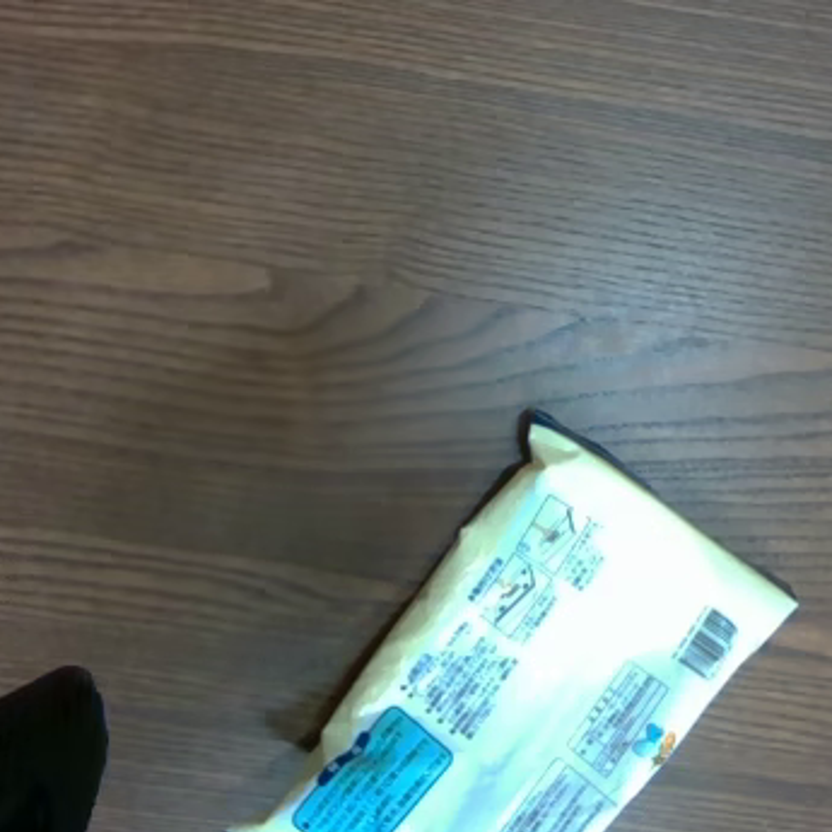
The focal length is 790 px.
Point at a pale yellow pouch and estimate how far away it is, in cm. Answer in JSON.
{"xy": [584, 623], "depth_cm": 31.8}
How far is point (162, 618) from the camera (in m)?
0.337
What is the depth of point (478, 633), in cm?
31.9
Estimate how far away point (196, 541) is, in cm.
33.5
